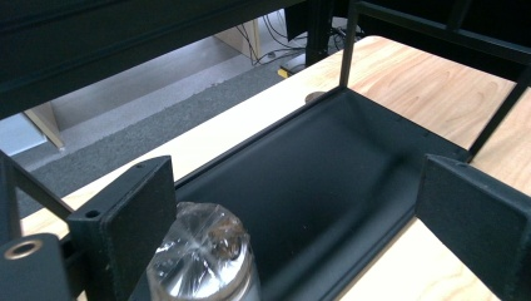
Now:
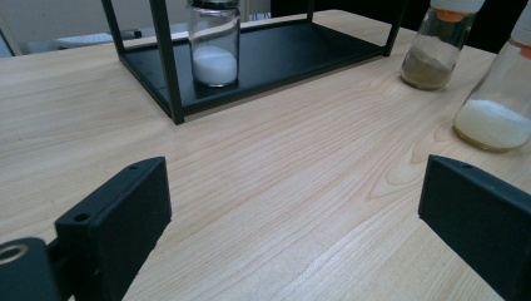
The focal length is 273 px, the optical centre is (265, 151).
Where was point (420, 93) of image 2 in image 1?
out of view
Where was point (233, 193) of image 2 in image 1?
out of view
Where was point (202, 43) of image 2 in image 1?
out of view
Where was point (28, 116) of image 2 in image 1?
out of view
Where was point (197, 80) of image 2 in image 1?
out of view
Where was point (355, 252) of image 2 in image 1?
out of view
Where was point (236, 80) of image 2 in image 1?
out of view
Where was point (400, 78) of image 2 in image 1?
hidden
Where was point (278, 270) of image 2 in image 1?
out of view
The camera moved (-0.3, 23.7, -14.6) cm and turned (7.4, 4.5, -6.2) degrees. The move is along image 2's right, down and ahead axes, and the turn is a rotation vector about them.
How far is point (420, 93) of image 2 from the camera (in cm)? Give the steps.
In image 1: out of view, so can't triangulate
Depth ≈ 36.6 cm
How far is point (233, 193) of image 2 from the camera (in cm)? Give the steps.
In image 1: out of view, so can't triangulate
Depth ≈ 21.3 cm
